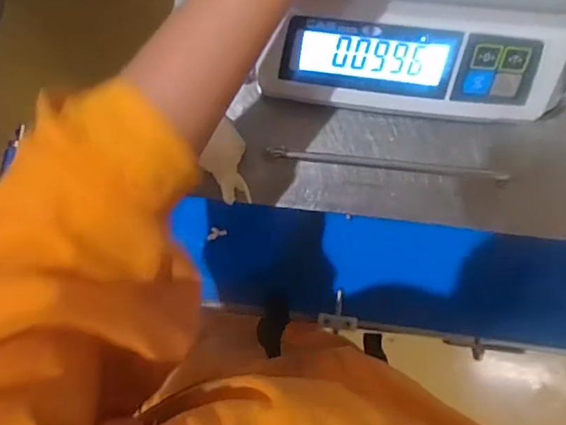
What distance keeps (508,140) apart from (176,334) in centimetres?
34.9

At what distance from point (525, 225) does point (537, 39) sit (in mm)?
167

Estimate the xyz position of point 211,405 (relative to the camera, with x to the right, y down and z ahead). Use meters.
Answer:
(-0.034, 0.087, 0.254)

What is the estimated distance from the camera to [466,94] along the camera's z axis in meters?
0.430

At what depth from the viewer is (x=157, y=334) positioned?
278 millimetres

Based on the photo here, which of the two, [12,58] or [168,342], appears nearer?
[168,342]

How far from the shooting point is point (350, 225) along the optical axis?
68.3cm

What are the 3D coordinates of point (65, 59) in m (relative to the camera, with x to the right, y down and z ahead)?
(-0.332, -0.234, 0.738)

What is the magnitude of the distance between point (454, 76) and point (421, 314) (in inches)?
14.35

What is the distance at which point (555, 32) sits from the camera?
390 millimetres

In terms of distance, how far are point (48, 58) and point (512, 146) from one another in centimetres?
61.3

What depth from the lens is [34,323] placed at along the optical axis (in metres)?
0.235

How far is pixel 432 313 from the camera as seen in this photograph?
69.5cm

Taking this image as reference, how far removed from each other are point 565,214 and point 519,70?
0.494ft

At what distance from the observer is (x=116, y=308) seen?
26.4 cm

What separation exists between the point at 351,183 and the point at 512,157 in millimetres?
147

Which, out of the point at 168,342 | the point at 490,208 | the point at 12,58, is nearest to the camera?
the point at 168,342

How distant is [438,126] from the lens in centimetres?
47.8

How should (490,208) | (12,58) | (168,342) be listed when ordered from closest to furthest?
(168,342) < (490,208) < (12,58)

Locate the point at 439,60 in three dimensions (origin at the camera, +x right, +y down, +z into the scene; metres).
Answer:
(0.124, -0.124, 0.410)

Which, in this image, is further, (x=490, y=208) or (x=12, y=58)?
(x=12, y=58)

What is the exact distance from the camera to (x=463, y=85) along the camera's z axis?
0.425 meters
